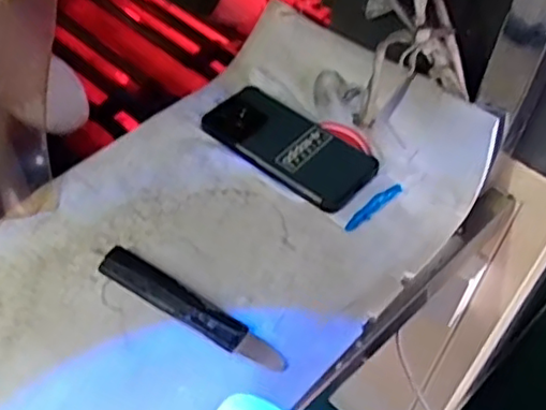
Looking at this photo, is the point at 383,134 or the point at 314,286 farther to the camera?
the point at 383,134

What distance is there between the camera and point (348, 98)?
2.215 ft

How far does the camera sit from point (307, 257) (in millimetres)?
580

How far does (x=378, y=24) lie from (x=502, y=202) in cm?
21.1

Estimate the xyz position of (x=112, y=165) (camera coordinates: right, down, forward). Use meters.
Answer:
(-0.151, -0.037, 0.633)

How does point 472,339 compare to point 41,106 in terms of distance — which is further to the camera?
point 472,339

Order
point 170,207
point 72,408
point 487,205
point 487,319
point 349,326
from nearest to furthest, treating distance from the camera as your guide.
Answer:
point 72,408
point 349,326
point 170,207
point 487,205
point 487,319

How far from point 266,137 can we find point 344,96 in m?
0.094

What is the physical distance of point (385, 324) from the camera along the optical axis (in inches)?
21.99

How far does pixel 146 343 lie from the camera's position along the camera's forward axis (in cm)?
51.3

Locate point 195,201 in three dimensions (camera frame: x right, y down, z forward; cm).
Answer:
(-7.0, -0.3, 61.3)

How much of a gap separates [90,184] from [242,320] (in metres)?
0.196

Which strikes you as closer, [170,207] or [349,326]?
[349,326]

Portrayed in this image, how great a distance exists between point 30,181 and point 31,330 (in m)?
0.135

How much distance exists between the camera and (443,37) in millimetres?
547

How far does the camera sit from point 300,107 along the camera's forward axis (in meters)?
0.699

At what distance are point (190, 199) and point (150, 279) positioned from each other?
10.1cm

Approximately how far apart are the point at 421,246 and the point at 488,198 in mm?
108

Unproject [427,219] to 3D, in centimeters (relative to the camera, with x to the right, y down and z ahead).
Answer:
(14.1, 1.3, 62.2)

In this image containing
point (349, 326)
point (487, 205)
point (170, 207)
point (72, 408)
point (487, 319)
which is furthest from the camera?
point (487, 319)

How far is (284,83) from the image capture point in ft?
2.333

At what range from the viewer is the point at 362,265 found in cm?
58.5

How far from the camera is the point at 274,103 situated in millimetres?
685
